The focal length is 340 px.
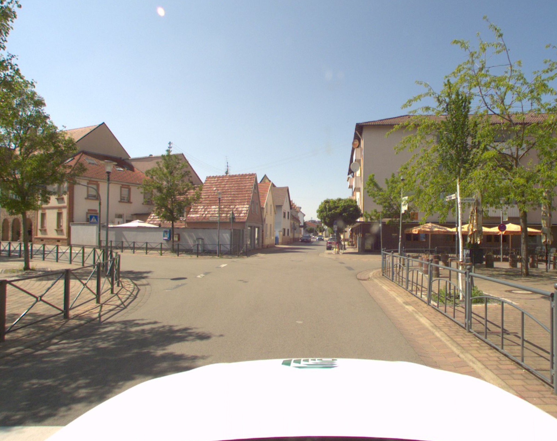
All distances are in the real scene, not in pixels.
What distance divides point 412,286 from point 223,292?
5.41m

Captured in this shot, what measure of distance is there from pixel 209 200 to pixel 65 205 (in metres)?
14.7

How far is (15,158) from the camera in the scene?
46.0 feet

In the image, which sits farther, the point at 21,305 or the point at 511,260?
the point at 511,260

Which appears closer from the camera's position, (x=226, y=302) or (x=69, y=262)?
(x=226, y=302)

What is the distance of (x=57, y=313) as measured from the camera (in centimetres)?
747

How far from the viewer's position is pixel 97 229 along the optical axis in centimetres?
3266

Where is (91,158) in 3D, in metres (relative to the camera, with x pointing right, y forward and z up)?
(-22.63, 43.76, 7.38)

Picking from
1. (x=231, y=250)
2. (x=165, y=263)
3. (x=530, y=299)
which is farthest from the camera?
(x=231, y=250)

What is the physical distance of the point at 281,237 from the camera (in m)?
49.9

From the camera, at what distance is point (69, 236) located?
3623 centimetres

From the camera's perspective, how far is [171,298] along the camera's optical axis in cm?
933

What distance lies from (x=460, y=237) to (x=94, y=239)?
32857 millimetres

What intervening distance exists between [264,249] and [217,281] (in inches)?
957

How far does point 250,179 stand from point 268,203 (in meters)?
7.09

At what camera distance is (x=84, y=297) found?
9497 millimetres

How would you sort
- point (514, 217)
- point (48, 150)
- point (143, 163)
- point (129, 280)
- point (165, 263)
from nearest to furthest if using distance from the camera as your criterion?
1. point (129, 280)
2. point (48, 150)
3. point (165, 263)
4. point (514, 217)
5. point (143, 163)

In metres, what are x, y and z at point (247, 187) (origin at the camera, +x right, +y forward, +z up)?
(-2.87, 33.79, 3.10)

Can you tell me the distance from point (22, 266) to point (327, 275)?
15.1 m

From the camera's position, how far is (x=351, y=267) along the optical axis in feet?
54.5

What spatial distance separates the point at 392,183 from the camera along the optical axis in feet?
85.1

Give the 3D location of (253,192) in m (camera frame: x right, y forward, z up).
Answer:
(-2.34, 33.89, 2.72)

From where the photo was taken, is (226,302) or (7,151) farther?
(7,151)
